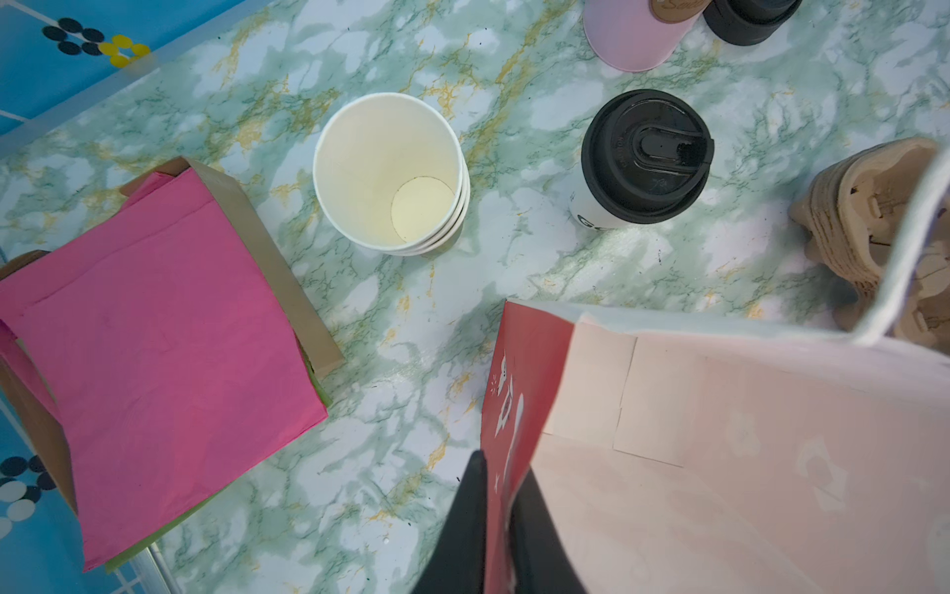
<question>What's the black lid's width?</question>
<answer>8.3 centimeters</answer>
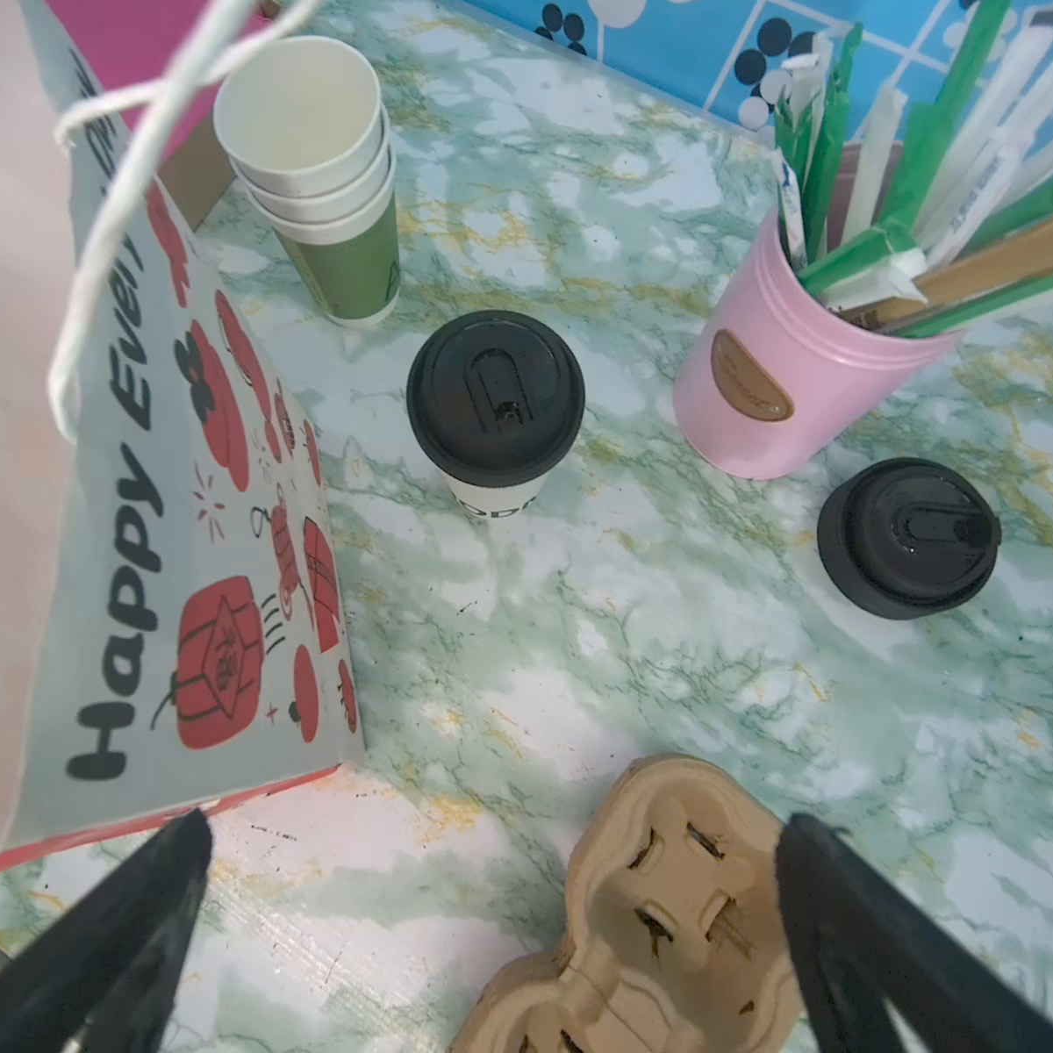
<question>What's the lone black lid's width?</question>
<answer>9.6 centimeters</answer>
